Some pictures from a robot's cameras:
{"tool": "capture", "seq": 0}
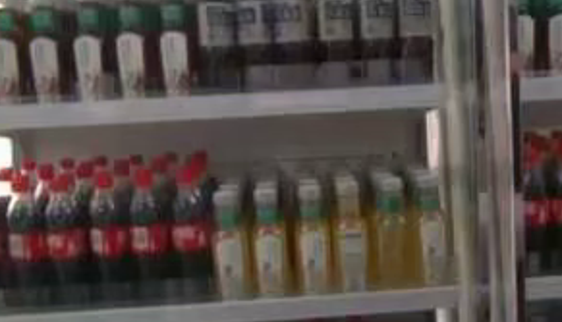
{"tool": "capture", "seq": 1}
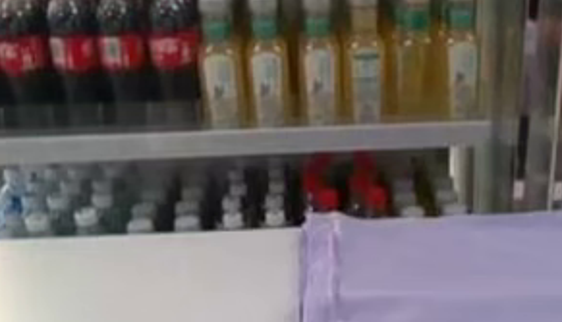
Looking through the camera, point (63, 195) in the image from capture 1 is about 1.098 m away.
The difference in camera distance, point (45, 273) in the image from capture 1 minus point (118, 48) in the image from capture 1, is -0.531 m.
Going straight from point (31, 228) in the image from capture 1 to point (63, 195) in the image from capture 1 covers 0.094 m.
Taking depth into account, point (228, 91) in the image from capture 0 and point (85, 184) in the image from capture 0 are 0.302 m apart.
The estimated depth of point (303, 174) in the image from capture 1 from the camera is 1.087 m.
